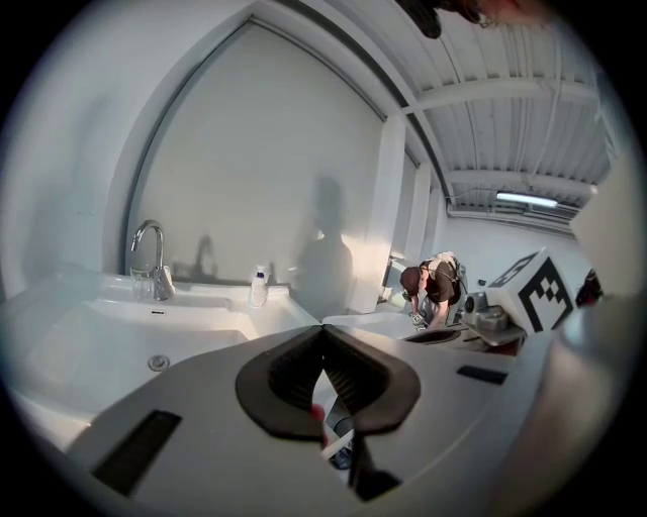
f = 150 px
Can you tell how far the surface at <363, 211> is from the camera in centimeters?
116.6 cm
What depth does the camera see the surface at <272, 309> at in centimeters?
53.4 cm
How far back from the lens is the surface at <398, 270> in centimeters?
181.3 cm
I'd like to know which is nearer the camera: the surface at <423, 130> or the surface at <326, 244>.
The surface at <326, 244>
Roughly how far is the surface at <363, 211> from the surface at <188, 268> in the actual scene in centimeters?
117.0 cm
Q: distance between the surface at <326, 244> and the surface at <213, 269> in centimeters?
64.2 cm
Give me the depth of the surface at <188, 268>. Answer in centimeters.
50.5 cm
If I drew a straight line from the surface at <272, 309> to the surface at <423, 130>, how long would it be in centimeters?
237.3 cm
